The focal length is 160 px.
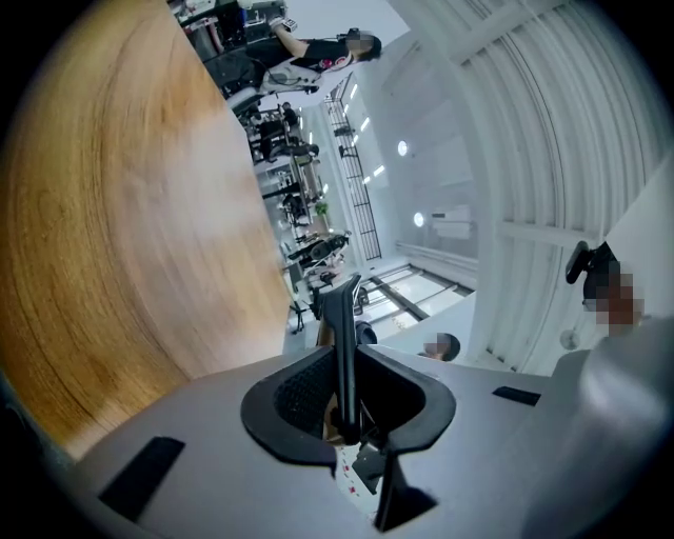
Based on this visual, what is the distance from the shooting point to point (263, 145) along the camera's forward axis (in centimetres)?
189.2

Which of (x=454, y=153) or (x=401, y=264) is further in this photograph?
(x=401, y=264)

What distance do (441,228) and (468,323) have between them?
129.71 inches

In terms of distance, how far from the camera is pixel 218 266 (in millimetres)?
280

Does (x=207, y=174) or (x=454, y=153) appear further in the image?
(x=454, y=153)

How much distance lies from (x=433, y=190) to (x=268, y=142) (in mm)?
4870

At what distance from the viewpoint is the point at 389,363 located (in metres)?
0.074

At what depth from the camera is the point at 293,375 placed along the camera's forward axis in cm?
6.5

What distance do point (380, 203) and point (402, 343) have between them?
5320 millimetres

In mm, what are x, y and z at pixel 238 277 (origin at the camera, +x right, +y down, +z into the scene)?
(-258, 25, 354)

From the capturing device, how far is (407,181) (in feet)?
17.094

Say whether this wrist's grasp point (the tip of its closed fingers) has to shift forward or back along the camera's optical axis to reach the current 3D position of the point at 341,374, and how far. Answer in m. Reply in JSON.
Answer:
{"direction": "back", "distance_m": 0.020}

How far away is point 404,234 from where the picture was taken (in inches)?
248.17

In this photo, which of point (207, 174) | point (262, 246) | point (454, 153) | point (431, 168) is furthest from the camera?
point (431, 168)

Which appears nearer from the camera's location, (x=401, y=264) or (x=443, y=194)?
(x=443, y=194)

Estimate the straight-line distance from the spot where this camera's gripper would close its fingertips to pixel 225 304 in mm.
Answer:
286

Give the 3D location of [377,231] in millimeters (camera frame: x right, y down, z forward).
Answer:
(1471, -1514, 6446)

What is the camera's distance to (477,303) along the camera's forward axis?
1.730 m

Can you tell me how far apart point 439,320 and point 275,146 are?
14.245 ft

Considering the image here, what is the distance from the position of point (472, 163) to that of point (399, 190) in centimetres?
493.3

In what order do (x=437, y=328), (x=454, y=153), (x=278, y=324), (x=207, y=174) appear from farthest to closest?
(x=454, y=153)
(x=437, y=328)
(x=278, y=324)
(x=207, y=174)

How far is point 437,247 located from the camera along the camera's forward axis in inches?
201.75

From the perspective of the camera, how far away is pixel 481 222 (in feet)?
4.548

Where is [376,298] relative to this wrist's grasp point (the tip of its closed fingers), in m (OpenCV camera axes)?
(1.076, 0.934, 4.799)

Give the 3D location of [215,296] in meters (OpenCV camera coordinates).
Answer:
(-0.232, 0.053, 0.244)

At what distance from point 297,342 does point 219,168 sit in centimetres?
240.1

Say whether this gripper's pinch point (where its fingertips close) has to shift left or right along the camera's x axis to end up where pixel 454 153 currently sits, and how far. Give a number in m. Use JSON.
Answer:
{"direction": "right", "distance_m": 3.101}
